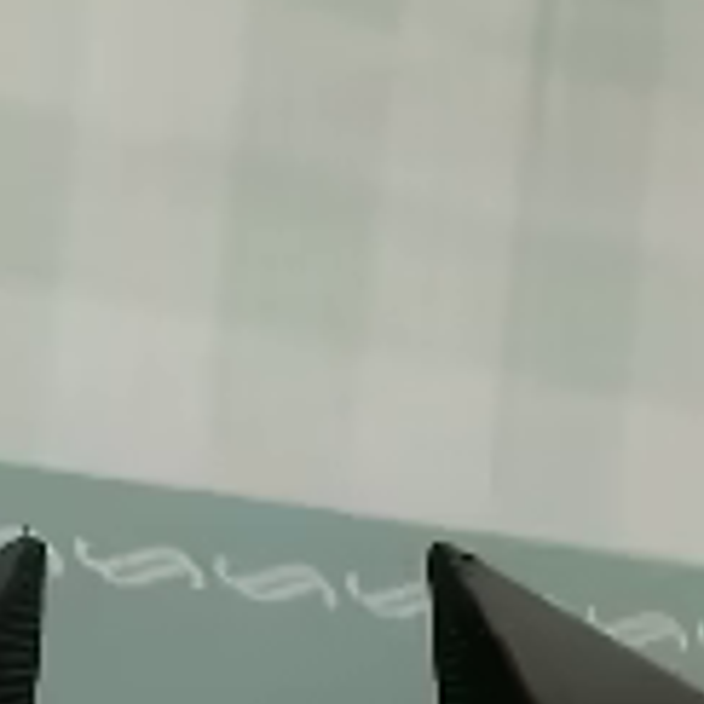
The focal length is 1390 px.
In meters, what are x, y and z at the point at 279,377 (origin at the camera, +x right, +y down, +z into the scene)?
(-0.017, 0.006, 0.336)

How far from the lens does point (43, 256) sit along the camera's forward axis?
31.5 centimetres

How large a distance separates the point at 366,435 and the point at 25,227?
9.7 cm

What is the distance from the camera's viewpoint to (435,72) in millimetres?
356

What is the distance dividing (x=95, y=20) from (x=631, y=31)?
14.7cm

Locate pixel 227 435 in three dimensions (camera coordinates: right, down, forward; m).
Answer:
(-0.030, 0.020, 0.330)

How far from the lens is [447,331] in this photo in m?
0.354

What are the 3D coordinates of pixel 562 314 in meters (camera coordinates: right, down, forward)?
(0.055, -0.010, 0.368)

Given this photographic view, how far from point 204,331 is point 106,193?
40 millimetres

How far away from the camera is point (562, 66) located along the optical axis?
14.61 inches

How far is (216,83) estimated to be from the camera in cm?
33.3

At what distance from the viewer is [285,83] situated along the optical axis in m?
0.340

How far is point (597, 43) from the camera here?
1.232 ft

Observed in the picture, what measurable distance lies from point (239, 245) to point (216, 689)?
0.106 meters

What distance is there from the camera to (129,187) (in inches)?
12.73

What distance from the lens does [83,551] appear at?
315 mm

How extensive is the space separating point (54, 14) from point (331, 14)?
6.9 centimetres

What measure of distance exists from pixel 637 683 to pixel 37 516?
240mm
